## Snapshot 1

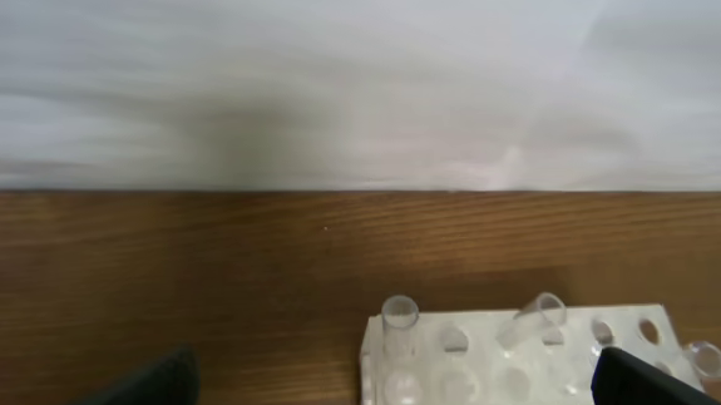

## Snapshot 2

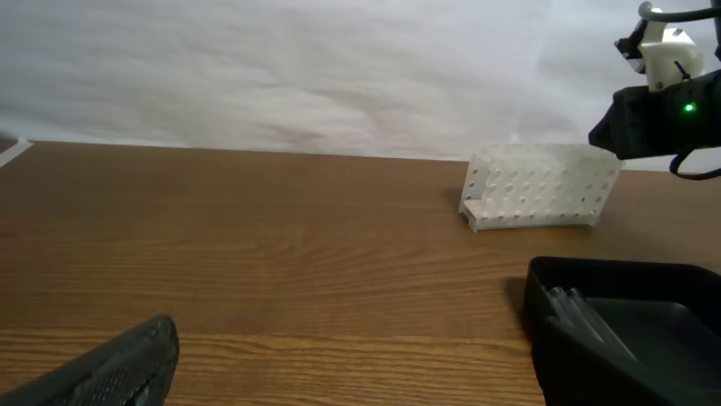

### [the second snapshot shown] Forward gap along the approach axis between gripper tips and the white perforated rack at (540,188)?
About 34.1 centimeters along the axis.

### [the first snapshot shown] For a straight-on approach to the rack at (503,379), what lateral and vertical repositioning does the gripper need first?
The move is 5.4 centimeters to the right and 9.1 centimeters down.

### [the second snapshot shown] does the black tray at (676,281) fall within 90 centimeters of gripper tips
Yes.

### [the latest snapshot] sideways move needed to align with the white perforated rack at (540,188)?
22.0 centimeters to the right or so.

